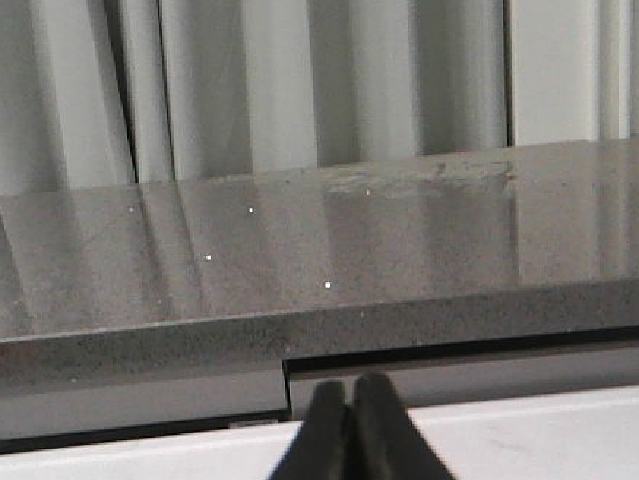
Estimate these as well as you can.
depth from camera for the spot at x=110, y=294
62.8 centimeters.
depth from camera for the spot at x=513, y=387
58.0 centimeters.
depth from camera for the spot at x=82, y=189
115.7 centimeters.
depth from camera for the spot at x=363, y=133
120.3 centimeters.
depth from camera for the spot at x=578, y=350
57.6 centimeters.
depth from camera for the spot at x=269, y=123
117.8 centimeters.
